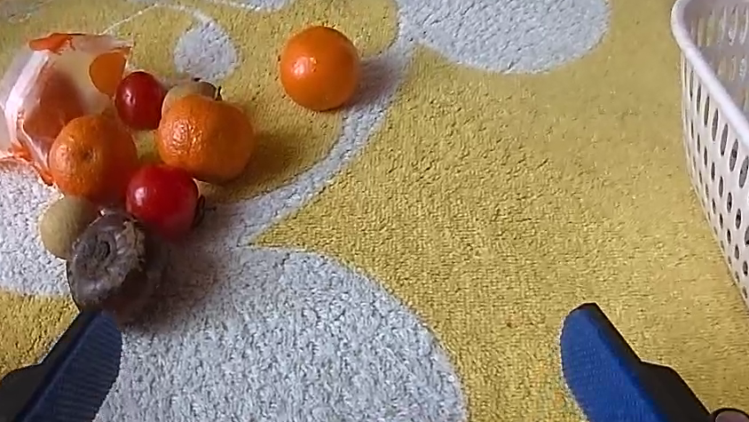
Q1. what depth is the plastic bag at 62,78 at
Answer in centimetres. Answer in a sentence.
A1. Looking through the camera, the plastic bag at 62,78 is about 23.7 cm away.

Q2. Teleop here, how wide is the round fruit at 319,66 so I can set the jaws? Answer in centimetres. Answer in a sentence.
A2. From the image, the width of the round fruit at 319,66 is estimated at 3.7 cm.

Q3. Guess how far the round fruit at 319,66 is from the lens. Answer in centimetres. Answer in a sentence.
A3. The round fruit at 319,66 sits 24.0 cm from the camera.

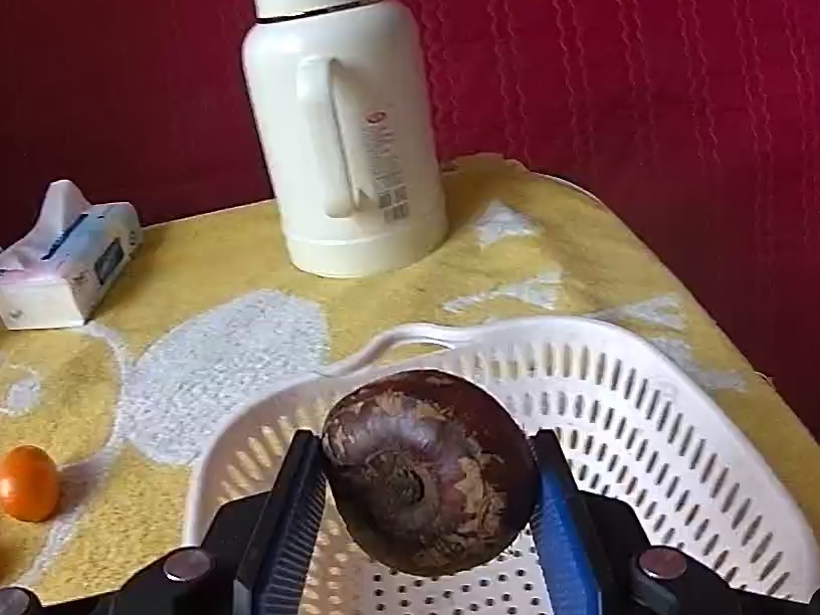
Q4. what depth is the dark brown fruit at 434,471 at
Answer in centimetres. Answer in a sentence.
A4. Looking through the camera, the dark brown fruit at 434,471 is about 10.3 cm away.

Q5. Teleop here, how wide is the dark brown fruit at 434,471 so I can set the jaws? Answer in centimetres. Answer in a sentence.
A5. From the image, the width of the dark brown fruit at 434,471 is estimated at 3.7 cm.

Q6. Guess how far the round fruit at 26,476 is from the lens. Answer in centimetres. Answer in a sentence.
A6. The round fruit at 26,476 sits 25.7 cm from the camera.

